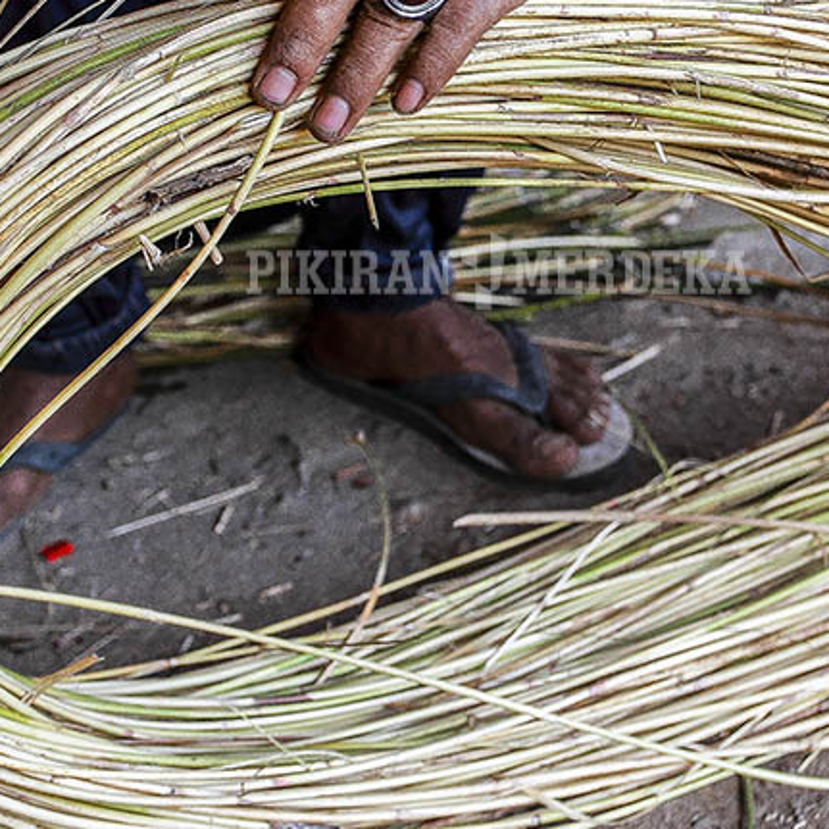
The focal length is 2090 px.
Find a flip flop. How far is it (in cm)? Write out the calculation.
Location: (479, 383)
Endpoints: (295, 360), (633, 447)
Span in the image = √((633 − 295)² + (447 − 360)²) = 349 px
Actual span ≈ 23.0 cm
Depth = focal length × actual span ÷ span in the image = 2090 × 23.0 ÷ 349 = 137.7 cm
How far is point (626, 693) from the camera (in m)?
1.099
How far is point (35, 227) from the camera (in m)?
0.969
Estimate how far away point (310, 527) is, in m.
1.320
